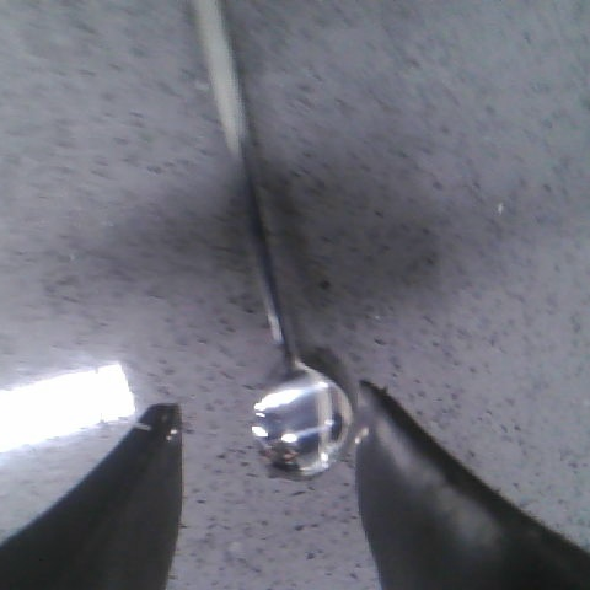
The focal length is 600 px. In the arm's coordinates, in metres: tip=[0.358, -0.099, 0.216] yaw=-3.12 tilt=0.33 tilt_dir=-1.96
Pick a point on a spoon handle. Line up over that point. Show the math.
Spoon handle: pixel (218, 48)
Where the gripper would land: (235, 353)
Error right in the image ~ -0.003 m
Error up in the image ~ 0.108 m
Image right, in the arm's axes = (cos(yaw), sin(yaw)) = (cos(-3.12), sin(-3.12)) = (-1.000, -0.022)
Image up, in the arm's axes = (-sin(yaw), cos(yaw)) = (0.022, -1.000)
Move = error right * image right + error up * image up = -0.003 * (-1.000, -0.022) + 0.108 * (0.022, -1.000) = (0.005, -0.108) m
Target = tip + move = (0.358, -0.099) + (0.005, -0.108) = (0.363, -0.207) m
Distance to move = sqrt(0.005**2 + (-0.108)**2) = 0.108 m
Lined up before the move (within 0.02 m)? 0.108 >= 0.02, so no
